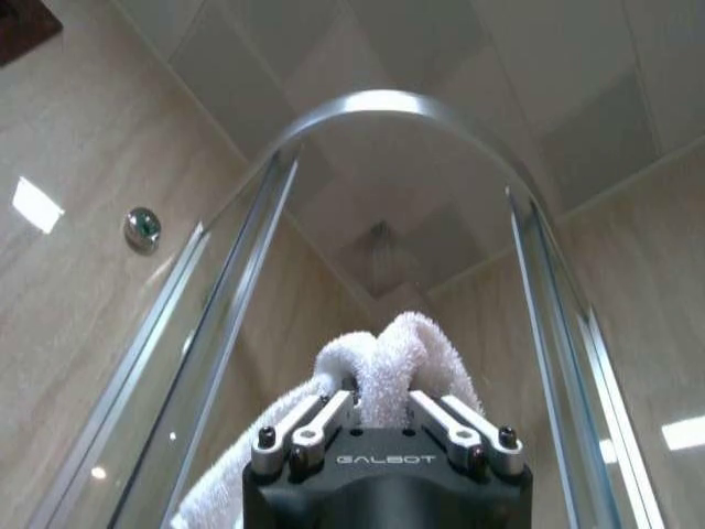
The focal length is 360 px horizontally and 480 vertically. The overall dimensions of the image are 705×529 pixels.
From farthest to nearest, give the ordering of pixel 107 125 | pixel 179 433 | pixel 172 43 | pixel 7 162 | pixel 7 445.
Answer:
pixel 172 43 → pixel 107 125 → pixel 7 162 → pixel 7 445 → pixel 179 433

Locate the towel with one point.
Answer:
(398, 351)

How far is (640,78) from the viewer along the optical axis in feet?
3.470

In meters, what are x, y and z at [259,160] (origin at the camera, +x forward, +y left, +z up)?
(0.991, 0.270, 0.226)

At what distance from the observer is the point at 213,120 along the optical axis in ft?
4.347

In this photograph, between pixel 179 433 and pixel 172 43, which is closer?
pixel 179 433

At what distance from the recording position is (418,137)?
46.29 inches

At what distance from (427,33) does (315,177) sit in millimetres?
522

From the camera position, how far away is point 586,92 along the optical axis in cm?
109.6

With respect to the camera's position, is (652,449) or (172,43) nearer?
(652,449)

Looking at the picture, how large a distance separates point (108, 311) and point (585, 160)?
57.75 inches

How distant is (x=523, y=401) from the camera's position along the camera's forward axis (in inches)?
41.89

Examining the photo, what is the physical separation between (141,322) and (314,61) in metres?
0.779

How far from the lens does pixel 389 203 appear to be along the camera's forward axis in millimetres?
1327

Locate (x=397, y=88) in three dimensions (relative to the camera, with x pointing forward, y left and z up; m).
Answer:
(1.172, -0.132, 0.443)

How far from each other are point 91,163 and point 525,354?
1.325 m

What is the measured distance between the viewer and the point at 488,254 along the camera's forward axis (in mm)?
1374

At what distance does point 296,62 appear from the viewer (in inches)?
46.25
